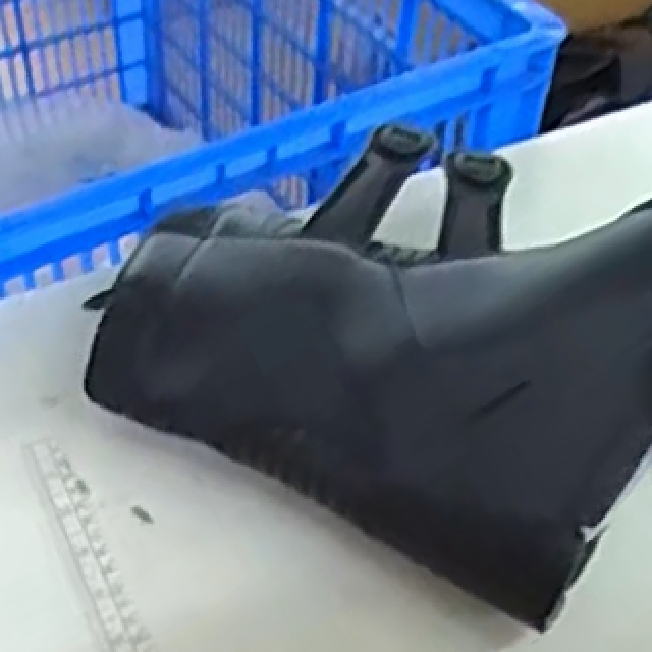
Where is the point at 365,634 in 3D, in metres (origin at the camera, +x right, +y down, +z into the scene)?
(0.017, 0.135, 0.496)

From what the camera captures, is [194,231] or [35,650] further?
[194,231]

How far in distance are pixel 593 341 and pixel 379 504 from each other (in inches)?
4.54

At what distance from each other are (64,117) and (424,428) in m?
1.018

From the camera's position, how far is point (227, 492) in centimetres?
56.2

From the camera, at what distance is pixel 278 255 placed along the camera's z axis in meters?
0.594

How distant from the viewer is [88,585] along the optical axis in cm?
51.8

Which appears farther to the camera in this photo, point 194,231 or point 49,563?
point 194,231

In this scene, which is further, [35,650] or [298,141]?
[298,141]

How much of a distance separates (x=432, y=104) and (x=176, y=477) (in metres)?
0.336

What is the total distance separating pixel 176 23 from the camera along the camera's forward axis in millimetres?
1384

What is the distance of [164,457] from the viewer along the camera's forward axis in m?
0.575

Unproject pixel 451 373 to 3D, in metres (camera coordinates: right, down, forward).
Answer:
(0.056, 0.022, 0.531)

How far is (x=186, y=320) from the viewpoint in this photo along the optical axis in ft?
1.841

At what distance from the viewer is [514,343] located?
0.531m

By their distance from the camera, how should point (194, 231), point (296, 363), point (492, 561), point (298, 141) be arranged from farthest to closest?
point (298, 141)
point (194, 231)
point (296, 363)
point (492, 561)

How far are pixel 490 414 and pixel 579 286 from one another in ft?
0.230

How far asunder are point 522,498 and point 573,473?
2.3 cm

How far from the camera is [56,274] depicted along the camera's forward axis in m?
0.689

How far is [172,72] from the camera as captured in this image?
1.385 meters

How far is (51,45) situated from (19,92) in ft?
0.225

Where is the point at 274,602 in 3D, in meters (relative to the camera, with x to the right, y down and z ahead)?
(-0.023, 0.126, 0.513)

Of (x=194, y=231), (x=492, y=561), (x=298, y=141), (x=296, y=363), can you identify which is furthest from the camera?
(x=298, y=141)
